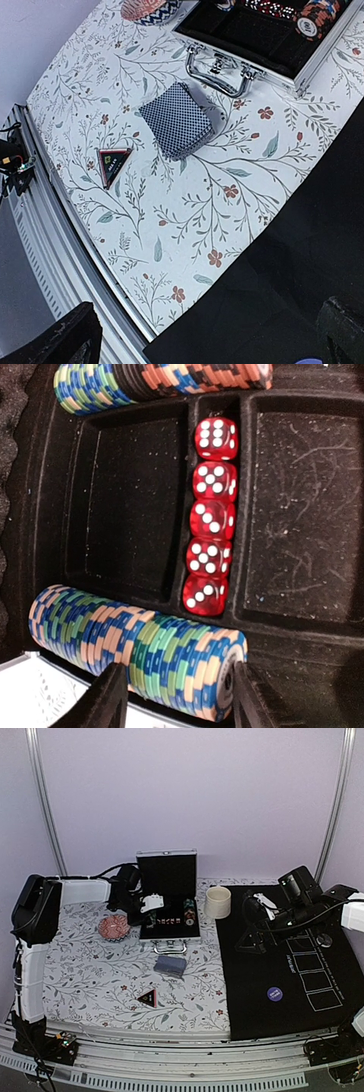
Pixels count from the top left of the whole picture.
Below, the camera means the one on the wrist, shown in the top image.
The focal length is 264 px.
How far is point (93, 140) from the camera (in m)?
0.39
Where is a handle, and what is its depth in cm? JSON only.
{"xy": [223, 77], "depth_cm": 31.3}
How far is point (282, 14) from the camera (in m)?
0.28
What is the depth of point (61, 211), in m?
0.40
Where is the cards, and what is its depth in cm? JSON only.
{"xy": [180, 120], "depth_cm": 30.1}
